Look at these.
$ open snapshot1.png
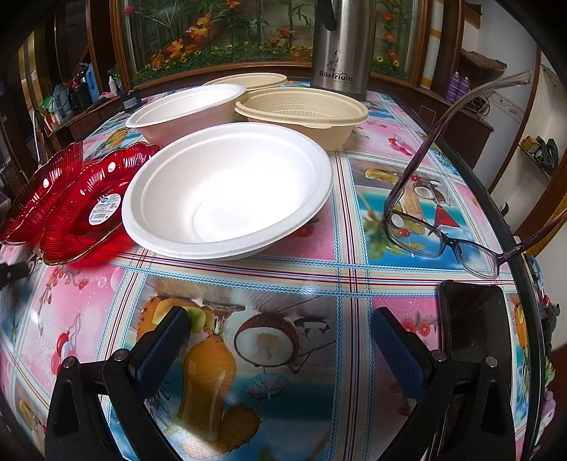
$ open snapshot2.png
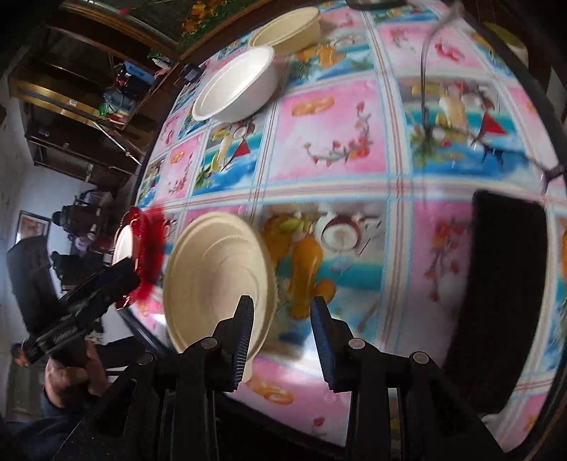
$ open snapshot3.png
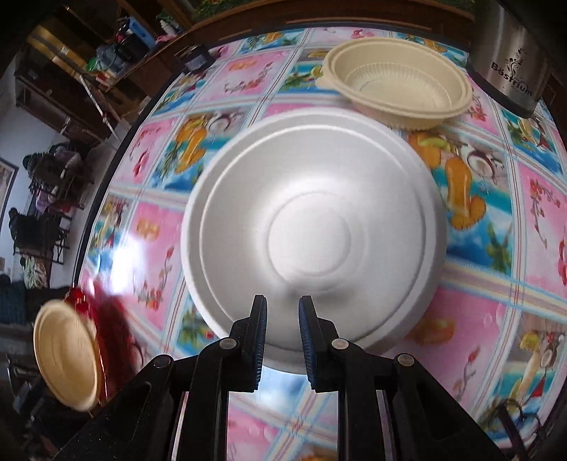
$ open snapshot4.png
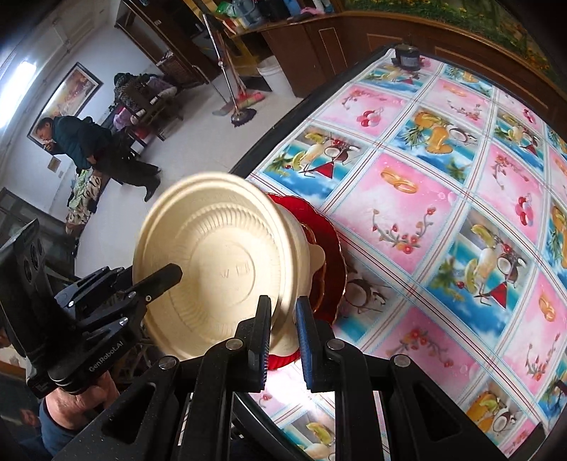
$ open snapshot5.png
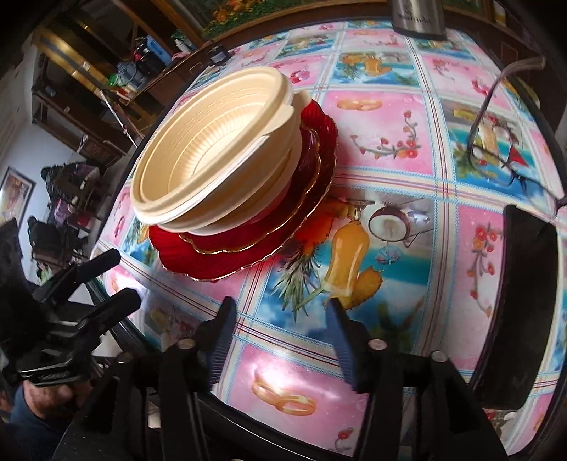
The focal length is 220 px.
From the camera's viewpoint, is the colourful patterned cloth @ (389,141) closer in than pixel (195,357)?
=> No
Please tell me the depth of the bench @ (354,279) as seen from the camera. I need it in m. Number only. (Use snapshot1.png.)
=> 0.127
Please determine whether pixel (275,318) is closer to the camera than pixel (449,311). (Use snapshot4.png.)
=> Yes
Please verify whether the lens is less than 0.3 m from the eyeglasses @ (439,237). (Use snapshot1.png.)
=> Yes
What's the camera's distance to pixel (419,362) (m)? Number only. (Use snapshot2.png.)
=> 0.062
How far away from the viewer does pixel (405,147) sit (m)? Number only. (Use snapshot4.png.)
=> 0.255
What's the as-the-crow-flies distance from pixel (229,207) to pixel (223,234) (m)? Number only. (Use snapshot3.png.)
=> 0.020
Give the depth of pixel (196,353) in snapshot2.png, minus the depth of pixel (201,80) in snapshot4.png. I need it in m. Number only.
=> -2.619
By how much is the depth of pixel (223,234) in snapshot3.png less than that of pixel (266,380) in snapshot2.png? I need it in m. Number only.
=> 0.029
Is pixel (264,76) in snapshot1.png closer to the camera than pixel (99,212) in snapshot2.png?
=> Yes
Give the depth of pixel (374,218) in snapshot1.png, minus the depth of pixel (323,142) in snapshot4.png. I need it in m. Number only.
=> -0.159
